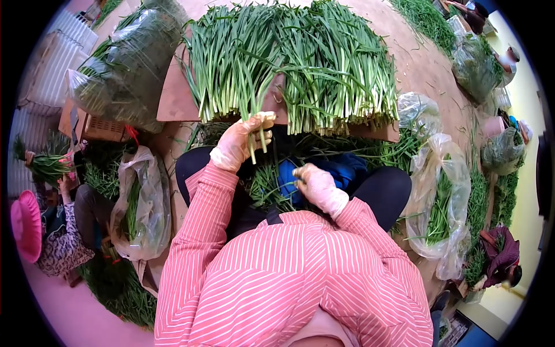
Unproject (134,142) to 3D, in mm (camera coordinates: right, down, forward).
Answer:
(-880, -204, 789)

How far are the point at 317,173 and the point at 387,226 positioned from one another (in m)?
0.255

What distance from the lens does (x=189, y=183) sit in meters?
0.322

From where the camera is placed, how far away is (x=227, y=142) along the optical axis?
0.303 metres

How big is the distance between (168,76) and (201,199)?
45.6 cm

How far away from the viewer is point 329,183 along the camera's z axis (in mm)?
379

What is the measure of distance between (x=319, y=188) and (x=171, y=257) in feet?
1.052

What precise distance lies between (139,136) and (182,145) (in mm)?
349

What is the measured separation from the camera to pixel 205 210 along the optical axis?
0.956 ft

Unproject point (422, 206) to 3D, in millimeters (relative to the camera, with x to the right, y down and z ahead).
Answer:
(693, 150, 649)

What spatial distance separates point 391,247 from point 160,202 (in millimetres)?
915

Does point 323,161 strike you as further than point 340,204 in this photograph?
Yes

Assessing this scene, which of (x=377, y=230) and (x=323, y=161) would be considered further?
(x=323, y=161)

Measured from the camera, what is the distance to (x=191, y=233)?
281mm

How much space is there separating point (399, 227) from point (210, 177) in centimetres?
101.5

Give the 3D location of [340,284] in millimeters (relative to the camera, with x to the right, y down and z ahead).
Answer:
(72, 128, 172)

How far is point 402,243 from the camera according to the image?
83.6 cm

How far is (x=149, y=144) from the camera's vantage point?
79.4 cm

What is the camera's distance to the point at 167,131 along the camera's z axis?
779mm

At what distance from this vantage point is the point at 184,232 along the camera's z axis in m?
0.283
